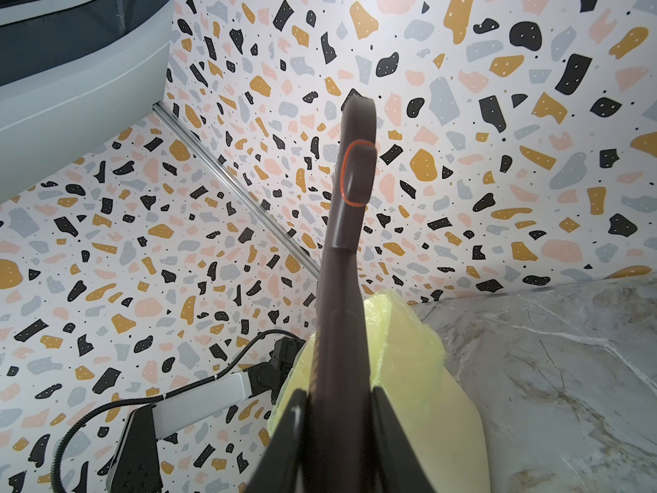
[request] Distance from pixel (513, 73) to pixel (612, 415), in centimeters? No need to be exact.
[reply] ~44 centimeters
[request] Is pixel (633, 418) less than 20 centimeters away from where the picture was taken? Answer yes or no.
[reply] no
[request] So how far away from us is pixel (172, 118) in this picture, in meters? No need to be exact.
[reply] About 0.89 meters from the camera.
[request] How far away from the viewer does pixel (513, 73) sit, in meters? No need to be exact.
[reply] About 0.38 meters.
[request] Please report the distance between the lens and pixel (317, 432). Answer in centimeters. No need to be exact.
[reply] It's roughly 7 centimeters from the lens.
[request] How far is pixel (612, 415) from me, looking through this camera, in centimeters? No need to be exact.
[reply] About 34 centimeters from the camera.
